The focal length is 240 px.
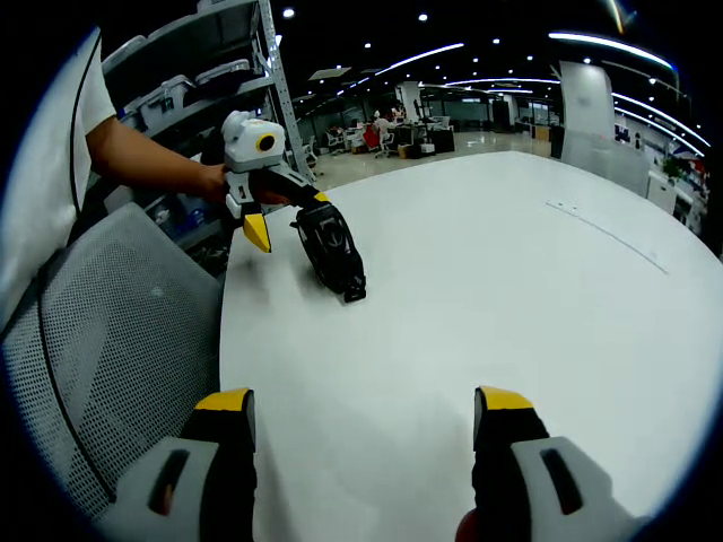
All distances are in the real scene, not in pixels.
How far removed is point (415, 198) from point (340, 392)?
15.28 inches

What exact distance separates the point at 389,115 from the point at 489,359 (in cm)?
571.2

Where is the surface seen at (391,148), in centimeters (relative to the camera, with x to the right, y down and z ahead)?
(53.5, -269.5, 438.6)

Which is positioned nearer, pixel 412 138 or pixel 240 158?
pixel 240 158

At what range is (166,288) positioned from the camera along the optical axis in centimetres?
20.6

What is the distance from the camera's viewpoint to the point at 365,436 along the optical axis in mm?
132

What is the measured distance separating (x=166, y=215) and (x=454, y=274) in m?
1.30

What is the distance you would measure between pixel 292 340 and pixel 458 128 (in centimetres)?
656.7

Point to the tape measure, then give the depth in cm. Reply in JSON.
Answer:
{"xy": [333, 251], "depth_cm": 22.9}

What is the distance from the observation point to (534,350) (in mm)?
150

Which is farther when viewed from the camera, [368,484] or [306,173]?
[306,173]

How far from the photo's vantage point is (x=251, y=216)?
10.32 inches

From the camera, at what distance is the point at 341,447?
12.8cm

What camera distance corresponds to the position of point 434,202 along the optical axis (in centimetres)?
40.8

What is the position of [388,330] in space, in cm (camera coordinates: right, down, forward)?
(1.9, 4.4, 20.2)

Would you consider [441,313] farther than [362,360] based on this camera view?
Yes

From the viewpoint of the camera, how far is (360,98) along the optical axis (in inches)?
187.64

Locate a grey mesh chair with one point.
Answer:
(102, 338)

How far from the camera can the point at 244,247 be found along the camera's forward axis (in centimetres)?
42.2
